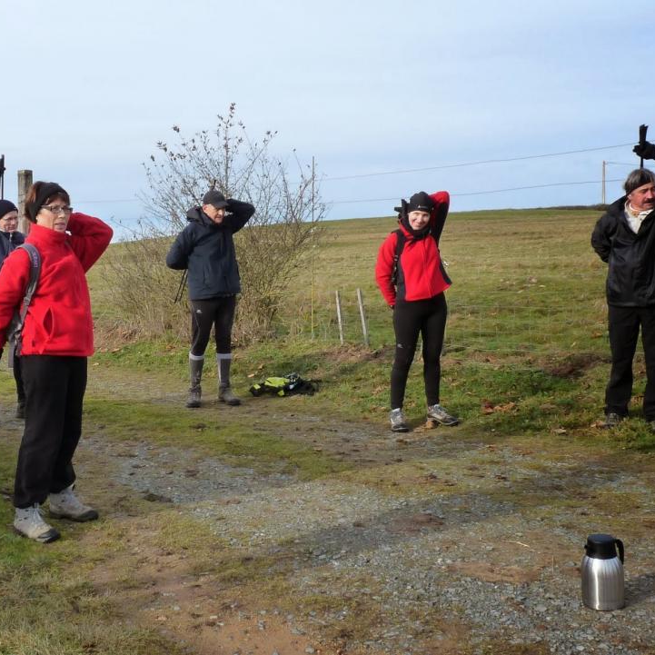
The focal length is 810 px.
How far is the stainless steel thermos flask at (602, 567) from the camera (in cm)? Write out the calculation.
Edges: (602, 533), (602, 611)
Actual size ≈ 32.5 cm
Apparent size = 611 - 533 = 78 px
Depth = focal length × actual size / apparent size = 810 × 32.5 / 78 = 337.5 cm
